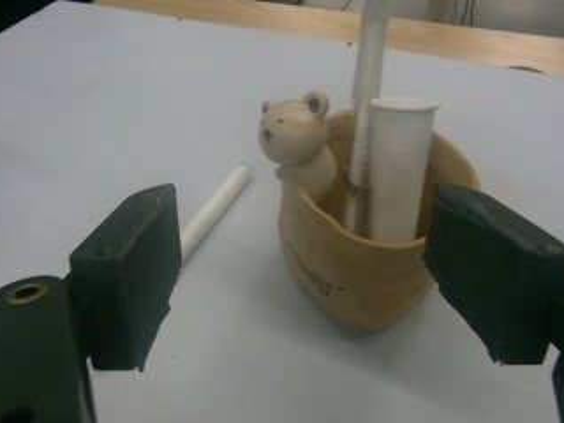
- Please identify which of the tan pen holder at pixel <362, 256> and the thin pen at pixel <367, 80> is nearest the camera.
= tan pen holder
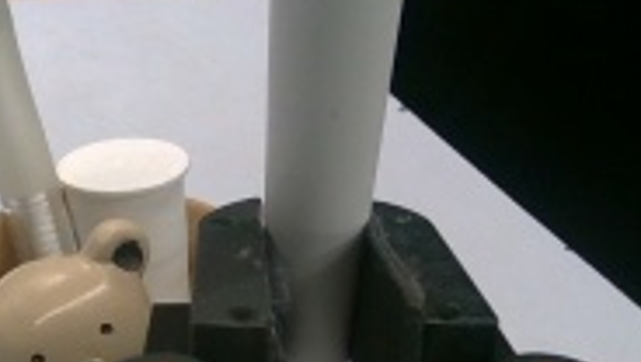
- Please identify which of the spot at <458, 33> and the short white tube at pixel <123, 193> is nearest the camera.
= short white tube at pixel <123, 193>
